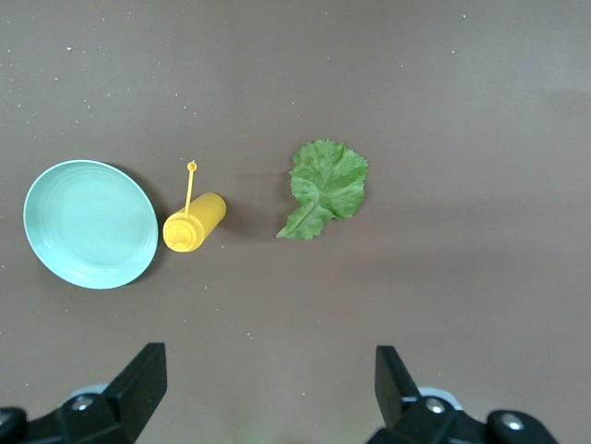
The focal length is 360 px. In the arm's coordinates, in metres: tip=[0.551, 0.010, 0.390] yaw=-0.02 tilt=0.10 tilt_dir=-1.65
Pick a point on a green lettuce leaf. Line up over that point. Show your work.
Green lettuce leaf: pixel (323, 185)
Going straight down, the gripper lands at: (289, 206)
Gap right in the picture ≈ 0.051 m
Gap up in the picture ≈ 0.034 m
Picture right, in the arm's axes = (cos(yaw), sin(yaw)) = (cos(-0.02), sin(-0.02)) = (1.000, -0.020)
Picture up, in the arm's axes = (-sin(yaw), cos(yaw)) = (0.020, 1.000)
Move = gap right * picture right + gap up * picture up = 0.051 * (1.000, -0.020) + 0.034 * (0.020, 1.000) = (0.052, 0.033) m
New position = tip + move = (0.551, 0.010) + (0.052, 0.033) = (0.603, 0.043) m
Length of the move = sqrt(0.052^2 + 0.033^2) = 0.062 m
Lined up to begin with (within 0.02 m)? 0.062 >= 0.02, so no
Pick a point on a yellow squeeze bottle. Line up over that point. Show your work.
Yellow squeeze bottle: pixel (195, 223)
Going straight down, the gripper lands at: (289, 206)
Gap right in the picture ≈ -0.105 m
Gap up in the picture ≈ 0.007 m (as if seen from straight overhead; perspective puts the point's pixel below the landing spot)
Picture right, in the arm's axes = (cos(yaw), sin(yaw)) = (cos(-0.02), sin(-0.02)) = (1.000, -0.020)
Picture up, in the arm's axes = (-sin(yaw), cos(yaw)) = (0.020, 1.000)
Move = gap right * picture right + gap up * picture up = -0.105 * (1.000, -0.020) + 0.007 * (0.020, 1.000) = (-0.105, 0.009) m
New position = tip + move = (0.551, 0.010) + (-0.105, 0.009) = (0.446, 0.019) m
Length of the move = sqrt((-0.105)^2 + 0.009^2) = 0.105 m
Lined up to begin with (within 0.02 m)? 0.105 >= 0.02, so no
